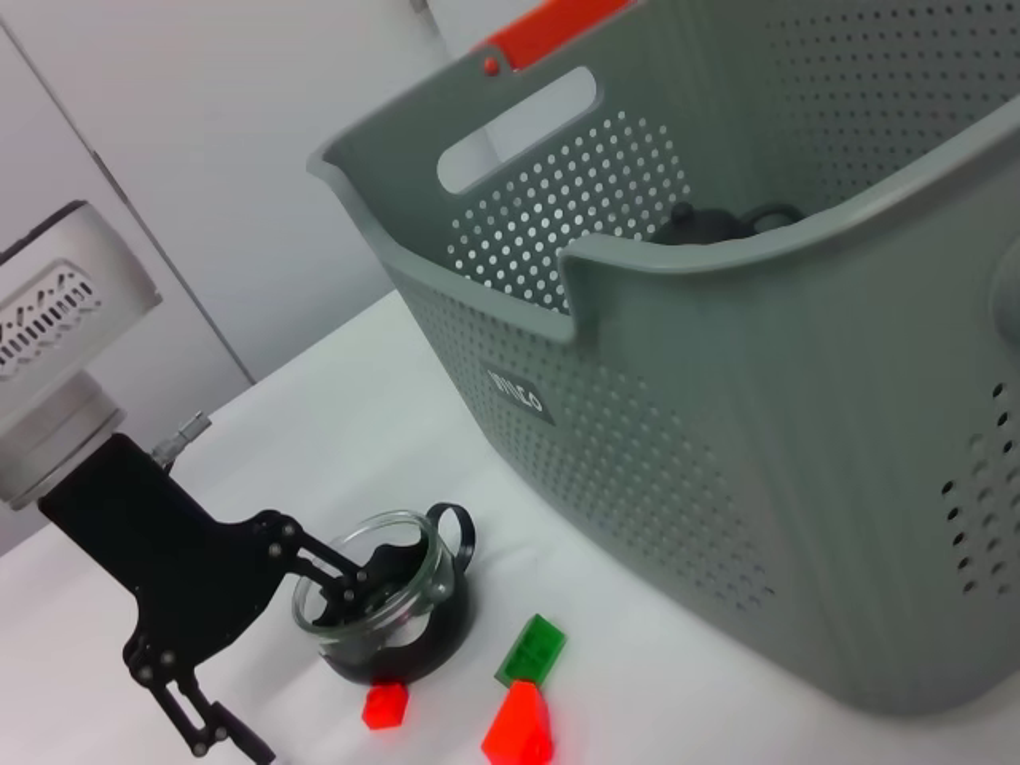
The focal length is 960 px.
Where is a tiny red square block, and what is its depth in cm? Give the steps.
Position in the image: (384, 705)
Edges: (385, 682), (385, 729)
Size in pixels = 729 - 682 = 47 px
Actual size ≈ 2.0 cm
Depth = focal length × actual size / size in pixels = 960 × 2.0 / 47 = 40.9 cm
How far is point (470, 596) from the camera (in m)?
0.468
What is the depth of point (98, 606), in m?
0.618
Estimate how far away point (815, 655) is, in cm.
31.7
